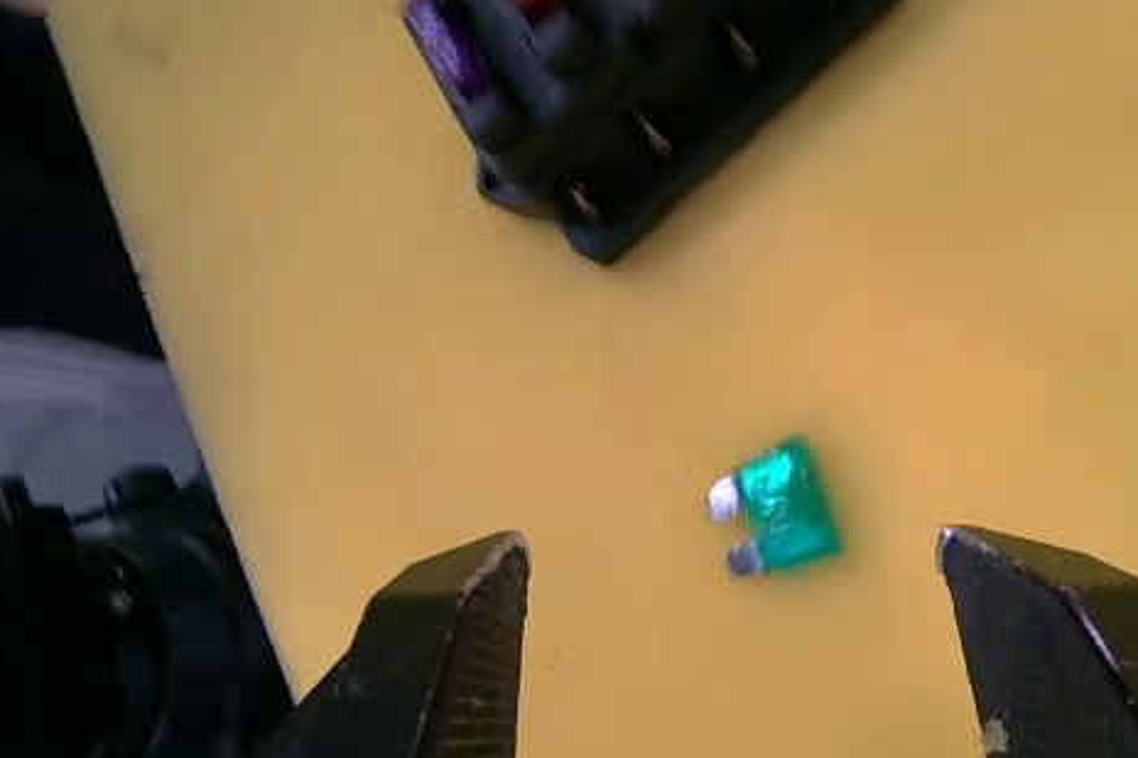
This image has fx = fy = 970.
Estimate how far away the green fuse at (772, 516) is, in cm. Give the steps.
True span ≈ 1.6 cm
Edge pixels: (754, 461), (790, 568)
Span in pixels = √((790 - 754)² + (568 - 461)²) = 113 px
Distance = focal length · true span / span in pixels = 970 · 1.6 / 113 = 13.7 cm
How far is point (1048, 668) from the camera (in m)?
0.079
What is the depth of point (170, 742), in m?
0.274
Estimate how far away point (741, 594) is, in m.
0.146
